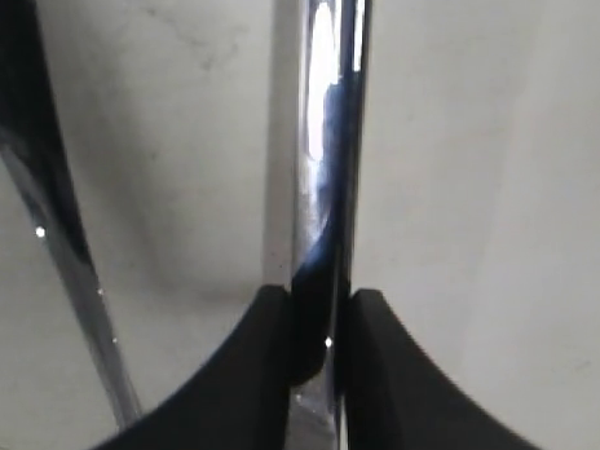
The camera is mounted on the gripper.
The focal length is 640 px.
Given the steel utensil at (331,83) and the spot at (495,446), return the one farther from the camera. the steel utensil at (331,83)
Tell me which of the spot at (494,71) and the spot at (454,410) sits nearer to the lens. the spot at (454,410)
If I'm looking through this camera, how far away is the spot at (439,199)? about 143 millimeters
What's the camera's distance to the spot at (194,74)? about 106 millimeters
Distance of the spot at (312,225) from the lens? about 107 millimeters
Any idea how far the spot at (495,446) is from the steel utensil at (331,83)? about 56 millimeters
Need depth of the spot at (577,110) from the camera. about 141 millimeters
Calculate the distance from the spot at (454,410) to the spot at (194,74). about 66 millimeters
